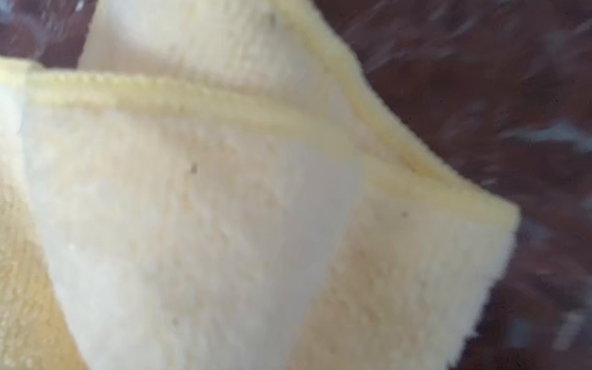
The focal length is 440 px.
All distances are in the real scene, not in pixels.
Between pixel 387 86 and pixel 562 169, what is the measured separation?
0.048 meters

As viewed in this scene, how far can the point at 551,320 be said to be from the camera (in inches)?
5.94

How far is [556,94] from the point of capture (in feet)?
0.455

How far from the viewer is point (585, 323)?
0.494 ft

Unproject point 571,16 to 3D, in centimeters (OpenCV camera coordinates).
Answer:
(6.4, -3.9, 13.5)

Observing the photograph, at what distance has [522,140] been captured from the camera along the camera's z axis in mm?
141

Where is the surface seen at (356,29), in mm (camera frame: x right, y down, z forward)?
(15, -41, 137)

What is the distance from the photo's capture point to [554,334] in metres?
0.152

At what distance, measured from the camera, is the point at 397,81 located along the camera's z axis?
140mm

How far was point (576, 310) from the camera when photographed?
150mm

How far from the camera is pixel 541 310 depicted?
0.150 meters

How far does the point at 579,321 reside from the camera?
150 millimetres

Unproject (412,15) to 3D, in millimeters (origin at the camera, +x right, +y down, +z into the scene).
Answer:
(29, -43, 136)

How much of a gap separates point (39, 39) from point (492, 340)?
173mm
